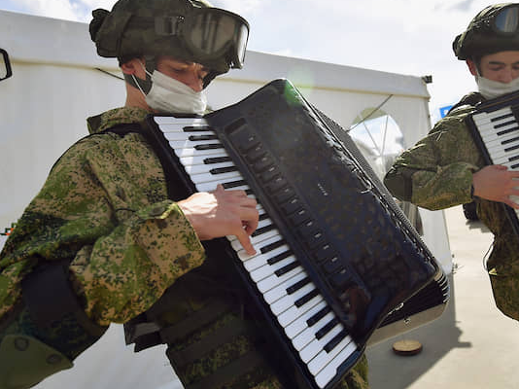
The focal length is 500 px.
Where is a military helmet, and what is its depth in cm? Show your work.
Location: (169, 28)
Edge pixels: (93, 18), (247, 38)
Size in pixels = √((247 - 93)² + (38 - 18)²) = 155 px
Physical size ≈ 28.4 cm
Depth = focal length × physical size / size in pixels = 500 × 28.4 / 155 = 91.6 cm
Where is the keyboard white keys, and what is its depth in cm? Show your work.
Location: (267, 259)
Edge pixels: (178, 119), (337, 370)
Size in pixels = √((337 - 178)² + (370 - 119)²) = 297 px
Physical size ≈ 47.3 cm
Depth = focal length × physical size / size in pixels = 500 × 47.3 / 297 = 79.6 cm
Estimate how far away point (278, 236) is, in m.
0.826
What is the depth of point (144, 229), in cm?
70.0
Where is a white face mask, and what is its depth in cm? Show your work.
Location: (173, 95)
Edge pixels: (136, 83), (205, 107)
Size in pixels = √((205 - 136)² + (107 - 83)²) = 73 px
Physical size ≈ 13.6 cm
Depth = focal length × physical size / size in pixels = 500 × 13.6 / 73 = 93.2 cm
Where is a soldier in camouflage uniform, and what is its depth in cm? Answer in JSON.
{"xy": [517, 292], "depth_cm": 131.4}
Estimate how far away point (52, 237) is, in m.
0.692
